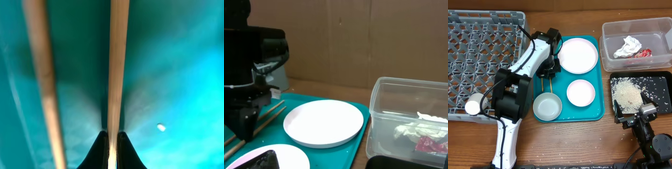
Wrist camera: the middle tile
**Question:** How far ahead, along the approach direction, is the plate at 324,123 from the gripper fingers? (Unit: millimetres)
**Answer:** approx. 289 mm

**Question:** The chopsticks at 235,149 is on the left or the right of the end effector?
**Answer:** left

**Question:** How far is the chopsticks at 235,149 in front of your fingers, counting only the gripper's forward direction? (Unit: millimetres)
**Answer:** approx. 187 mm

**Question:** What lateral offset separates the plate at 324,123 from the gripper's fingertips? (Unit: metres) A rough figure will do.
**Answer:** left: 0.09 m

